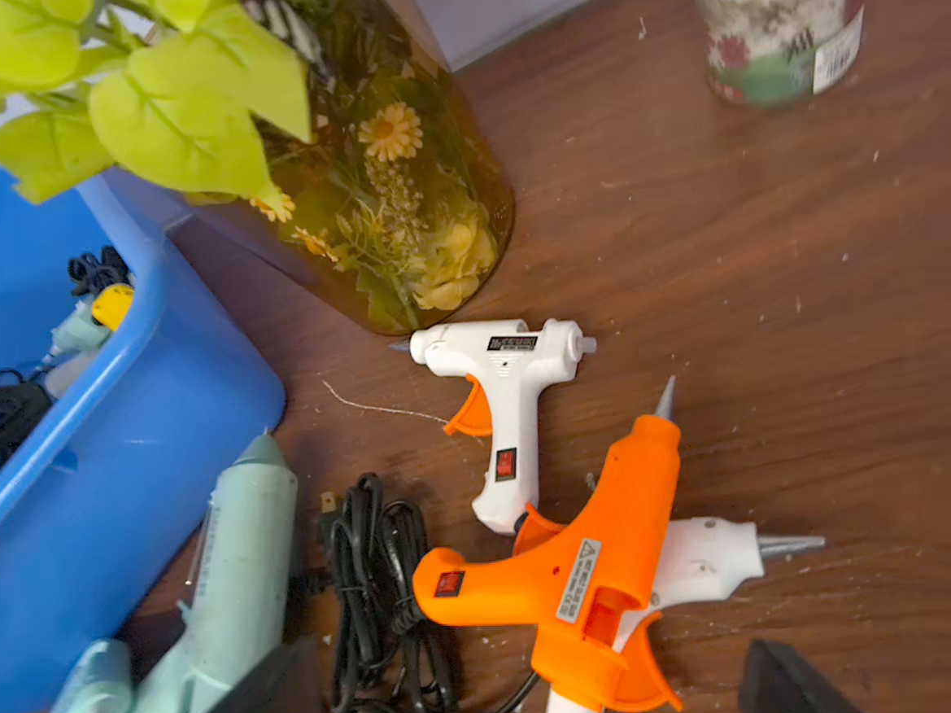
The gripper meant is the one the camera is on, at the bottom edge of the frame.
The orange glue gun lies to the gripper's right.
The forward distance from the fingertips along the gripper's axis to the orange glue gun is 9.2 centimetres.
